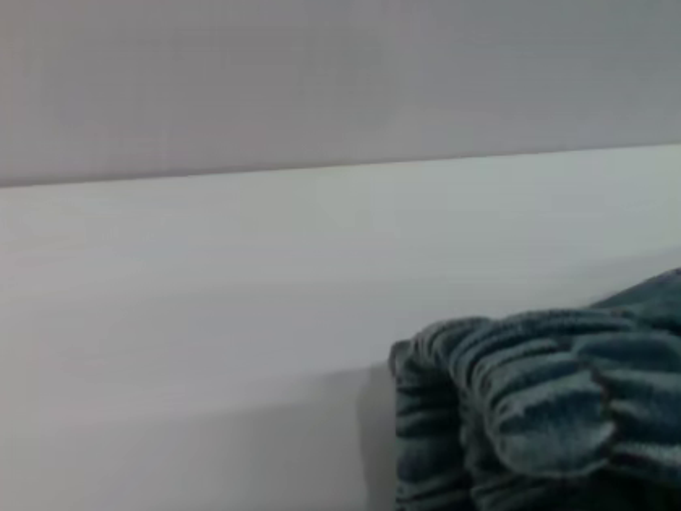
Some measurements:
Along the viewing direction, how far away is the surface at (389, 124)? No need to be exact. Roughly 32 cm.
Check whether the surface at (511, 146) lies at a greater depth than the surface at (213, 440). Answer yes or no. Yes.
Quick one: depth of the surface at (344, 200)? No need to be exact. Roughly 32 cm.
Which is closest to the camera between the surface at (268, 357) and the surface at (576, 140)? The surface at (268, 357).
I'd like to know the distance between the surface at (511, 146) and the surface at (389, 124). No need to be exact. Roughly 5 cm.
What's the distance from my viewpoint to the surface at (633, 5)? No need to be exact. Roughly 30 cm.
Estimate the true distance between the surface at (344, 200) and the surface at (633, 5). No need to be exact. Roughly 10 cm.
